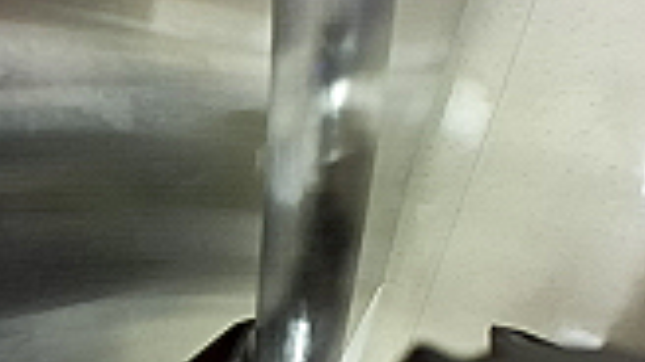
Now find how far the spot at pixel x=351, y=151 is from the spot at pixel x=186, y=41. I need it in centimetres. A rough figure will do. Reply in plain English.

11 centimeters or so.

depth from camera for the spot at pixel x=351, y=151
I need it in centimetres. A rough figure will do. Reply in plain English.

Estimated at 9 centimeters.

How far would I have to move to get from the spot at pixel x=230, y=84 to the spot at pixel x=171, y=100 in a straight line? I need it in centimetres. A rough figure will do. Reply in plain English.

The distance is about 3 centimeters.

